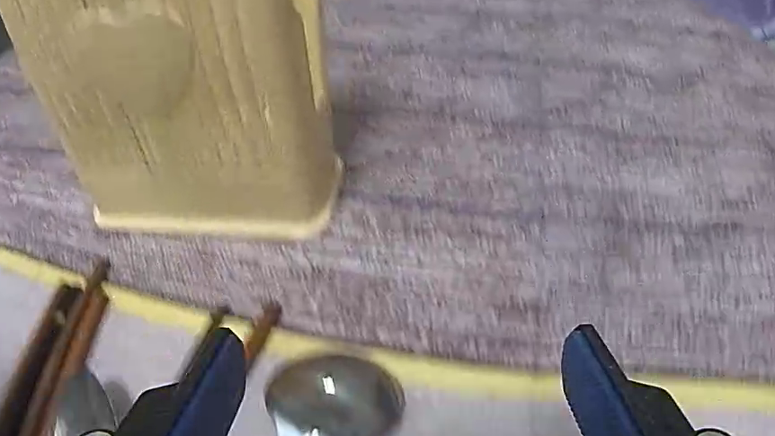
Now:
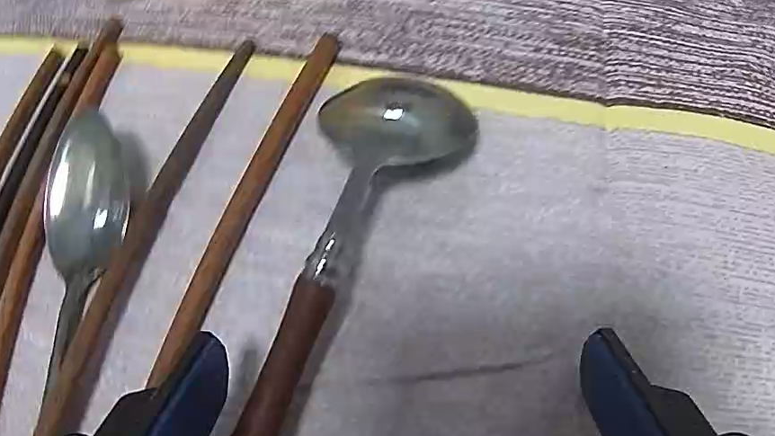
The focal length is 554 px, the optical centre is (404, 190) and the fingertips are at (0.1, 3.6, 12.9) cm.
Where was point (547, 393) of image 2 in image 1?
out of view
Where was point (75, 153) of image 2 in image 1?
[71, 410]
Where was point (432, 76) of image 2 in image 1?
[380, 350]
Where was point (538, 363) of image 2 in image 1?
out of view
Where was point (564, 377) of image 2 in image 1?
out of view
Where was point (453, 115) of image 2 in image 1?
[380, 390]
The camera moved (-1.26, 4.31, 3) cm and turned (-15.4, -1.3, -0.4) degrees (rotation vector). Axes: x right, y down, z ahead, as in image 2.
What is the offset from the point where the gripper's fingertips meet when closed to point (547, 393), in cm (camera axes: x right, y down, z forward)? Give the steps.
In image 1: out of view, so can't triangulate
Depth ≈ 12.1 cm
Right of the camera ≈ 3.4 cm
Down from the camera ≈ 4.8 cm
Offset = (right, down, depth) − fingertips = (3.4, 4.8, 12.1) − (0.1, 3.6, 12.9) = (3.3, 1.2, -0.8) cm
Between the fingers? maybe
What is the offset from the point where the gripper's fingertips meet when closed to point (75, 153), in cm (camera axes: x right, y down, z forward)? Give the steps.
In image 1: (71, 410)
Lens distortion: too large to triangulate
Depth ≈ 14.6 cm
Right of the camera ≈ -10.0 cm
Down from the camera ≈ -1.1 cm
Offset = (right, down, depth) − fingertips = (-10.0, -1.1, 14.6) − (0.1, 3.6, 12.9) = (-10.1, -4.7, 1.7) cm
Between the fingers? no
